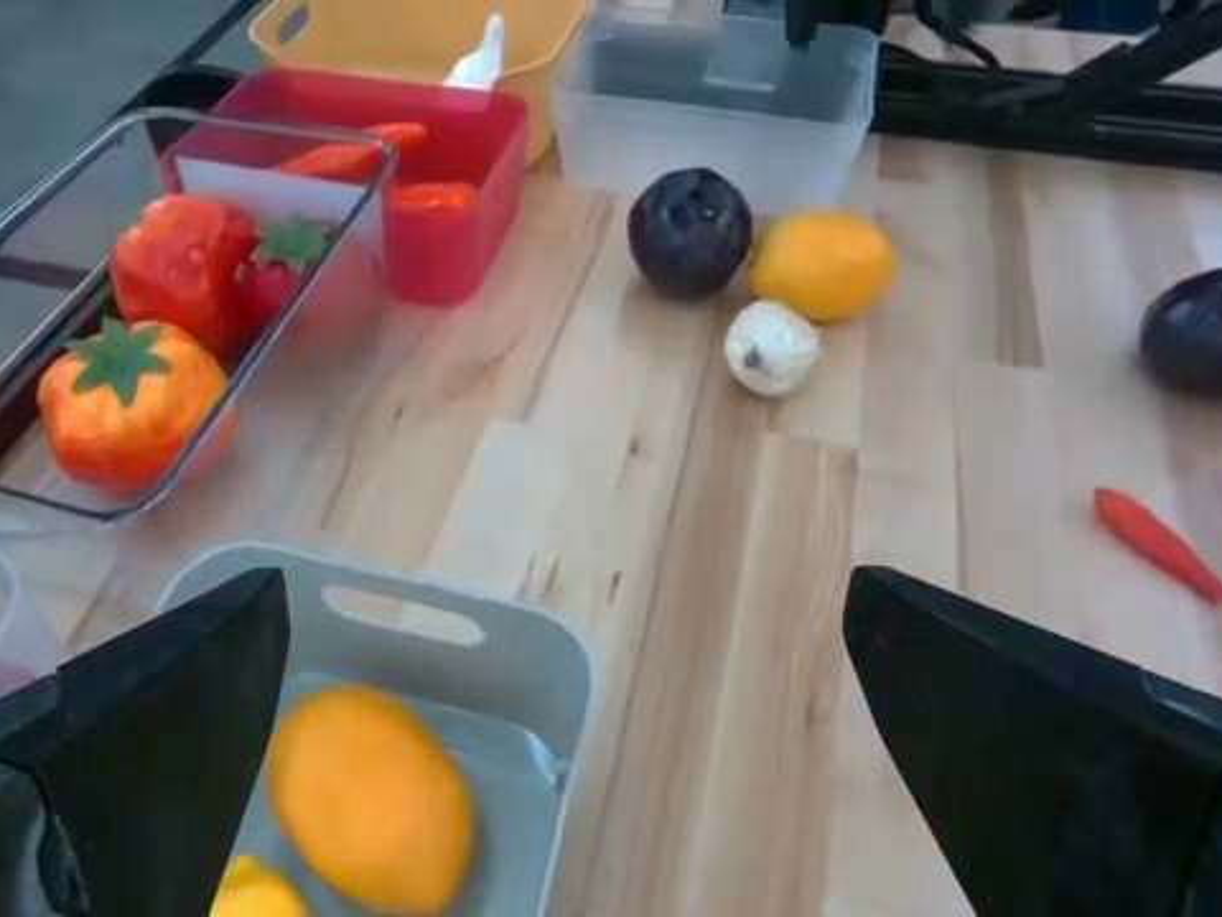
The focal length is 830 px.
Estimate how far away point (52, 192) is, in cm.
39.0
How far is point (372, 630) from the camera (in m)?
0.291
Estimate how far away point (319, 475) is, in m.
0.397
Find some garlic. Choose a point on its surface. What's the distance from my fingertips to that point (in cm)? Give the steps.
Where the fingertips would meet: at (568, 611), depth ≈ 11.0 cm
Garlic: at (770, 345), depth ≈ 39.3 cm
Ahead = object depth − fingertip depth = 39.3 − 11.0 = 28.3 cm
Right of the fingertips ≈ 12.2 cm
Down from the fingertips ≈ -7.7 cm
Total distance = √(ahead² + right² + down²) = √(28.3² + 12.2² + (-7.7)²) = 31.8 cm
